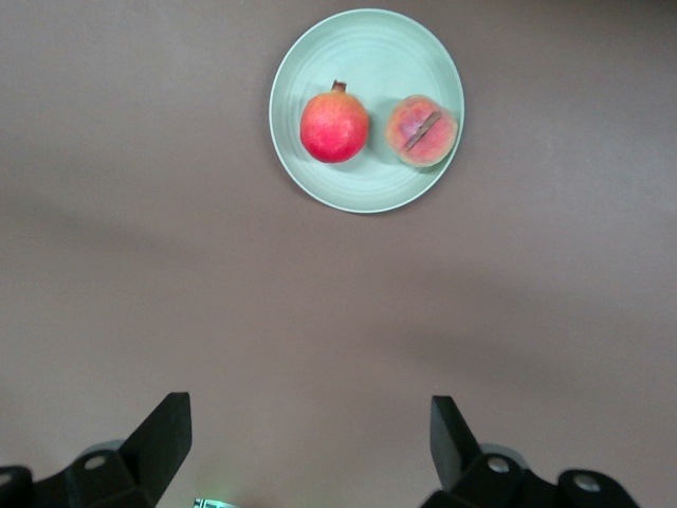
The spot at pixel 213,320 is how far from the camera? Give it in cm. Answer: 57.0
Which is farther from the spot the photo was taken from, the spot at pixel 584,361 or the spot at pixel 562,80? Answer: spot at pixel 584,361
If I drew a straight line from the spot at pixel 628,108 to the spot at pixel 584,361, how long would it be? Give it in cm. Answer: 33.7
How far does the spot at pixel 226,142 lie from the point of view of this shot? Give it in cm. Answer: 51.0
Say the depth of the spot at pixel 381,240. Give it in cm. Answer: 53.7
What distance is the spot at pixel 292,86 from the camera at? Give it in cm. Answer: 48.4
Determine whether the spot at pixel 628,108 is located at a distance greater than 29 centimetres from the camera. Yes or no? Answer: Yes.
